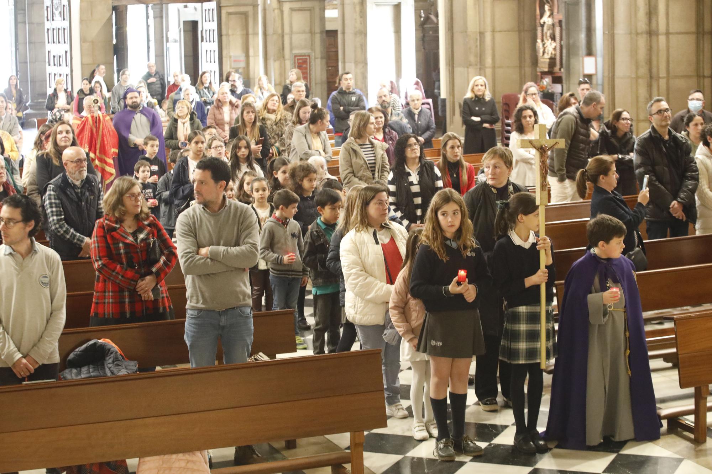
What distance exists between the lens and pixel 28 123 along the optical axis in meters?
25.2

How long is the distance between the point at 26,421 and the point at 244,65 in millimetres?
24181

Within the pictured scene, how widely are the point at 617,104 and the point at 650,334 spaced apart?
707 cm

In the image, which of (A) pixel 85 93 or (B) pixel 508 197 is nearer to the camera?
(B) pixel 508 197

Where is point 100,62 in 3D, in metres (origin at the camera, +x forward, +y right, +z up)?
(23.22, -6.54, 4.47)

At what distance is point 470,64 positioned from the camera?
60.2 feet

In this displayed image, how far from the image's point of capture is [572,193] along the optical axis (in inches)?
376

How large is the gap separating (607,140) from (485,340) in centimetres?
446

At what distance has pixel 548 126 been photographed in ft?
38.5

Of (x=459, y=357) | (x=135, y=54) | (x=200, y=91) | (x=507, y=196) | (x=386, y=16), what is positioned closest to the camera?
(x=459, y=357)

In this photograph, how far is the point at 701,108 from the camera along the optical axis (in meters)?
11.7

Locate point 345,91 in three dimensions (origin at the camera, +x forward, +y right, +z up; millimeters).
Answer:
(13930, -161, 2237)

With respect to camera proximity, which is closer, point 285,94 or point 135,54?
point 285,94

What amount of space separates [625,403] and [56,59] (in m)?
20.5

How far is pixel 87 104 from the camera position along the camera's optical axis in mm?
12844

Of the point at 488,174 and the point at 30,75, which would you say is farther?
the point at 30,75

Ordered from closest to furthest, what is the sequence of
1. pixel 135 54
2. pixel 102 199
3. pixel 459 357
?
pixel 459 357 < pixel 102 199 < pixel 135 54

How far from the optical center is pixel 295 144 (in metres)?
9.61

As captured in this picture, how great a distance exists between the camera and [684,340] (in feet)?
17.0

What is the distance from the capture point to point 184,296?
21.0 feet

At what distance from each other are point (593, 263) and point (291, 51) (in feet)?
73.9

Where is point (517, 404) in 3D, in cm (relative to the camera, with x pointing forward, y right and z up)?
(516, 92, -95)

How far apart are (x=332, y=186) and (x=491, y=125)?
630 centimetres
